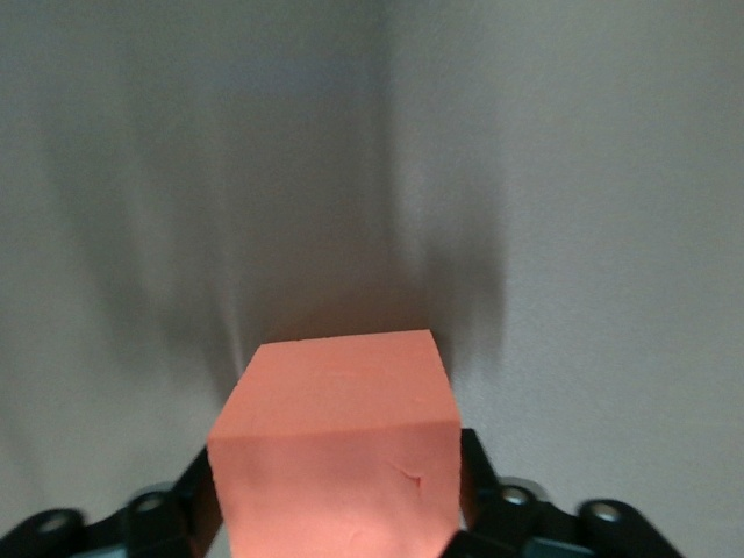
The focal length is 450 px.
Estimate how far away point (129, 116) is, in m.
0.155
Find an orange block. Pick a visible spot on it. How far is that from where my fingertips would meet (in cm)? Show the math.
Where the fingertips would meet: pixel (345, 444), depth: about 16.4 cm
Orange block: pixel (334, 441), depth: about 11.8 cm
Ahead = object depth - fingertip depth = 11.8 - 16.4 = -4.6 cm
Right of the fingertips: about 0.0 cm
Down from the fingertips: about -1.8 cm
Distance = sqrt(ahead^2 + right^2 + down^2) = sqrt((-4.6)^2 + 0.0^2 + (-1.8)^2) = 4.9 cm
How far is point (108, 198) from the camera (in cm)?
16.1
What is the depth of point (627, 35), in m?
0.150
